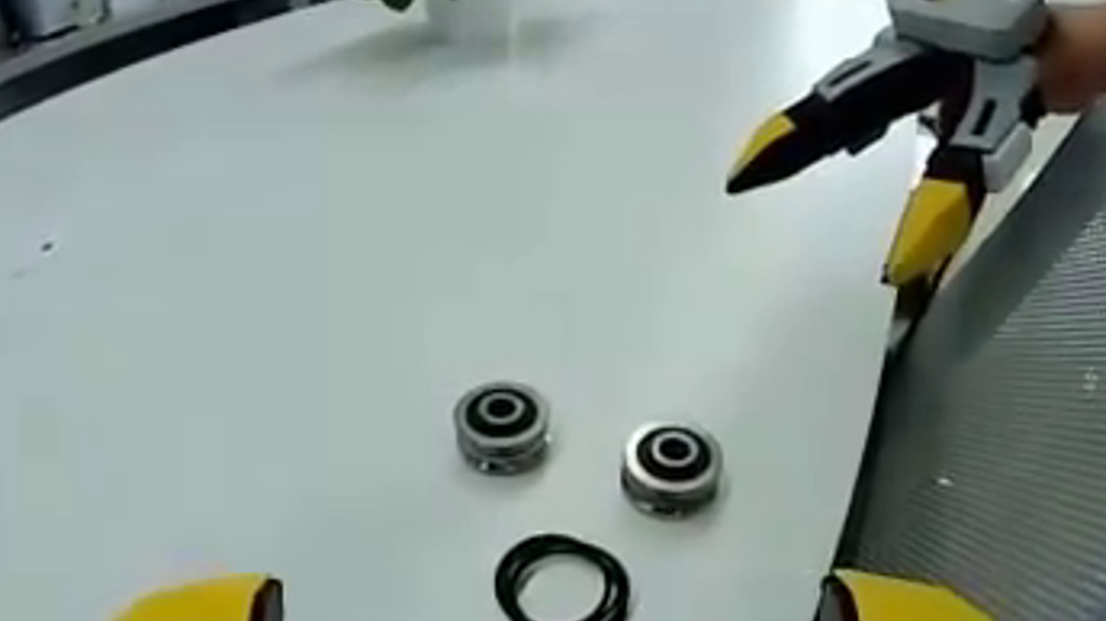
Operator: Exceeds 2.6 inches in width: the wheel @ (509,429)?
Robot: No
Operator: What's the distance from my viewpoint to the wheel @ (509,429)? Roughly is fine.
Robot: 0.28 meters
